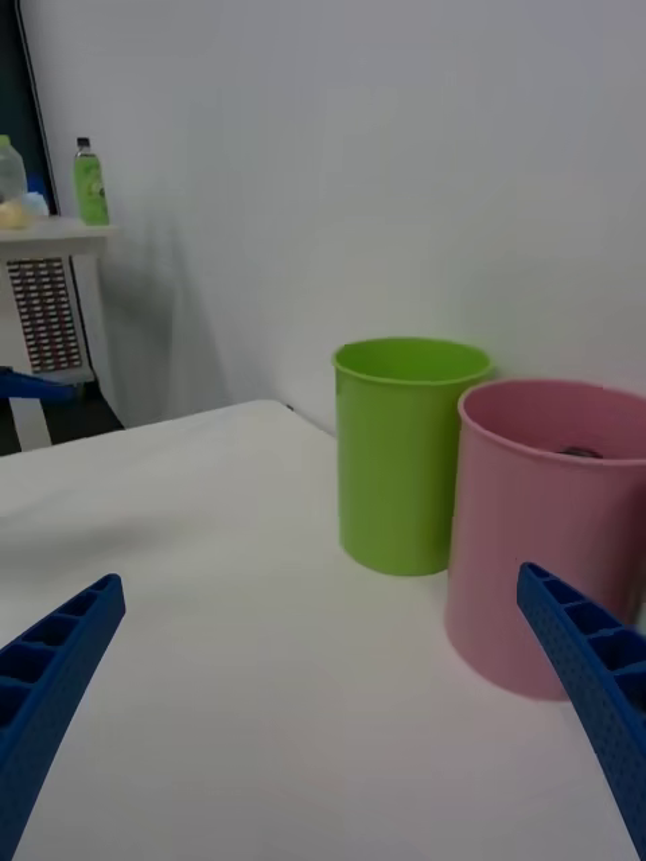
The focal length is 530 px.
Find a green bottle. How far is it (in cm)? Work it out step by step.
Position in the image: (90, 182)
Edge pixels: (75, 184), (103, 179)
Apparent size = √((103 − 75)² + (184 − 179)²) = 28 px
Physical size ≈ 6.8 cm
Depth = focal length × physical size ÷ apparent size = 530 × 6.8 ÷ 28 = 128.7 cm
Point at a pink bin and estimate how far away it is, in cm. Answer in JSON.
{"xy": [545, 538], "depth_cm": 36.7}
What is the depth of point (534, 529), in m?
0.37
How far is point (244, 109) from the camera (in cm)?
92.3
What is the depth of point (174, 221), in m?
1.36
